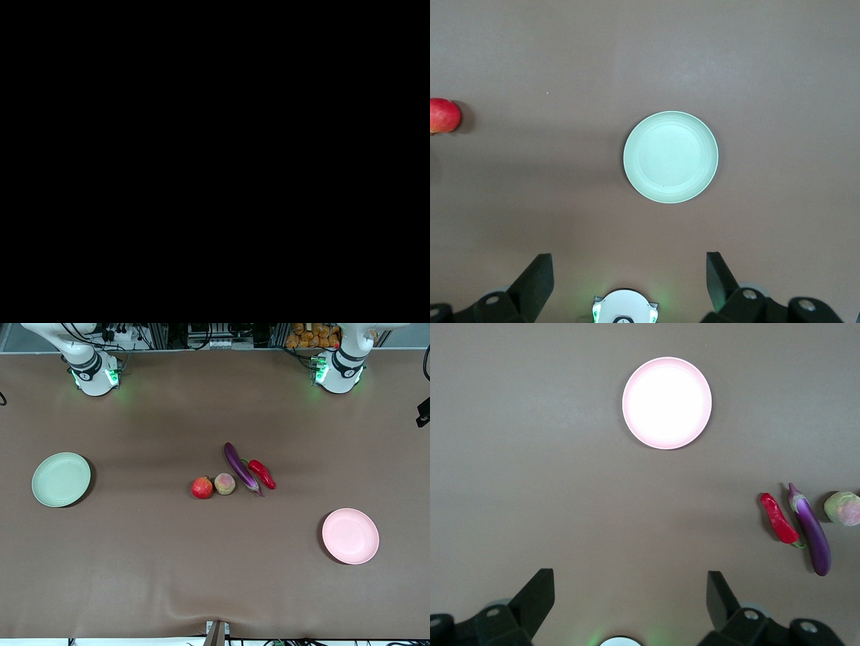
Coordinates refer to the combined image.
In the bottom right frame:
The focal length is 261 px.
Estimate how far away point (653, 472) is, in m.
0.630
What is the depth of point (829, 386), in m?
0.582
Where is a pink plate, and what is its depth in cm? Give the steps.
Position in the image: (666, 402)
Endpoints: (634, 435), (699, 371)
Size in pixels = sqrt((699 - 634)**2 + (435 - 371)**2) = 91 px
Real size ~ 19.9 cm
Distance = focal length * real size / size in pixels = 261 * 19.9 / 91 = 57.1 cm
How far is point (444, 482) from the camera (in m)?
0.652
